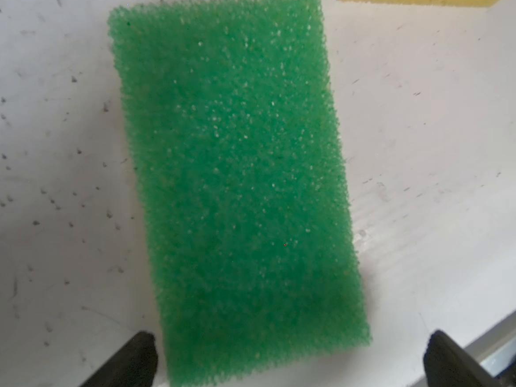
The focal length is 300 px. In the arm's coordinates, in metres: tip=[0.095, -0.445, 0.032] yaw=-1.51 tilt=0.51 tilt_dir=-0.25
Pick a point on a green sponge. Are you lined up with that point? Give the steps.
Green sponge: pixel (237, 186)
Going straight down, the gripper lands at: (288, 342)
Error right in the picture ≈ -0.015 m
Error up in the picture ≈ 0.047 m
Picture right, in the arm's axes = (cos(yaw), sin(yaw)) = (cos(-1.51), sin(-1.51)) = (0.061, -0.998)
Picture up, in the arm's axes = (-sin(yaw), cos(yaw)) = (0.998, 0.061)
Move = error right × picture right + error up × picture up = -0.015 × (0.061, -0.998) + 0.047 × (0.998, 0.061) = (0.046, 0.018) m
Target = tip + move = (0.095, -0.445) + (0.046, 0.018) = (0.141, -0.427) m
Distance to move = √(0.046² + 0.018²) = 0.049 m
Lined up (within 0.02 m)? 0.049 ≥ 0.02, so no
